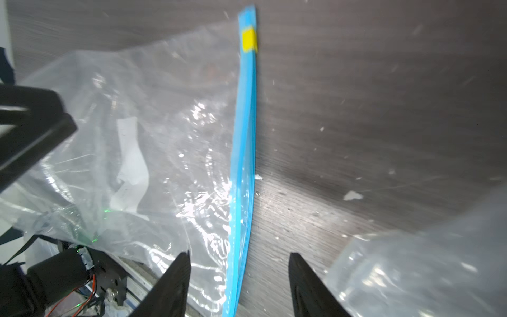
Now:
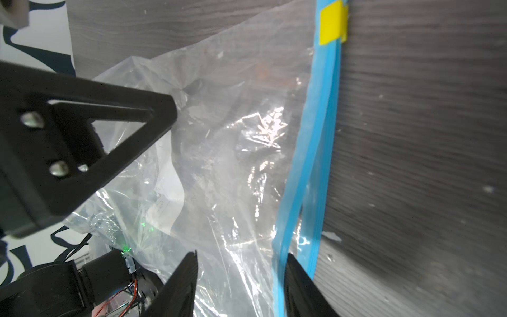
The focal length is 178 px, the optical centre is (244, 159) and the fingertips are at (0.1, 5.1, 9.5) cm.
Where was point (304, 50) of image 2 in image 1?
[235, 53]
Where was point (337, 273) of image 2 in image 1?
[262, 202]
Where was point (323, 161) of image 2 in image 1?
[251, 127]
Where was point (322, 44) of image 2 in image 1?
[244, 52]
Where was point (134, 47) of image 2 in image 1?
[92, 43]
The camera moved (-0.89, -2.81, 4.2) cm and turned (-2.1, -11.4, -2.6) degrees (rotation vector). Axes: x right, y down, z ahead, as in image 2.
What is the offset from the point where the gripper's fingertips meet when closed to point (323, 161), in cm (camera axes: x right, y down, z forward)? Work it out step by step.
Match in image 1: (251, 127)
Lens distortion: small, but non-square pixels can throw off triangulation
Estimated depth ≈ 9.8 cm
Right of the camera = (x − centre x) × depth / focal length = (323 − 244) × 9.8 / 178 = 4.3 cm
Down from the camera = (y − centre y) × depth / focal length = (161 − 159) × 9.8 / 178 = 0.1 cm
Offset = (right, down, depth) − fingertips = (4.3, 0.1, 9.8) − (0.1, 5.1, 9.5) = (4.2, -5.0, 0.3) cm
If I closed now, would that point be between the fingertips? no
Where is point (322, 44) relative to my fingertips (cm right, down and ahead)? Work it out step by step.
Match in image 1: (244, 52)
Lens distortion: small
With the camera's turn undone = (244, 52) rotated by (2.1, 11.4, 2.6) degrees = (286, 41)
Disparity in x = 286 − 322 = -36 px
Pixels from centre = 286 − 244 = 42 px
Depth = (focal length × move right − pixels from centre × move ahead) / disparity = (178 × (-0.89) − 42 × 4.2) / (-36) = (-158.42 − 176.4) / (-36) = -334.82 / (-36) = 9.3 cm
Right of the camera ≈ 4.1 cm
Down from the camera ≈ -5.6 cm
Offset = (right, down, depth) − fingertips = (4.1, -5.6, 9.3) − (0.1, 5.1, 9.5) = (4.0, -10.7, -0.2) cm
If I closed now, would that point be between the fingertips? no
